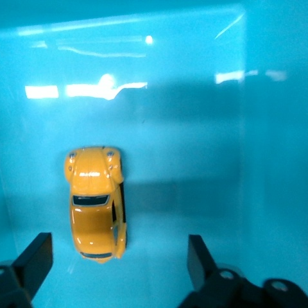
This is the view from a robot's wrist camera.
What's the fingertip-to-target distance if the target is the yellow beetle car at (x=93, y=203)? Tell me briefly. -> Measured at the fingertips, my distance to the yellow beetle car at (x=93, y=203) is 2.0 in.
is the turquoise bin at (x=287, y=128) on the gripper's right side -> yes
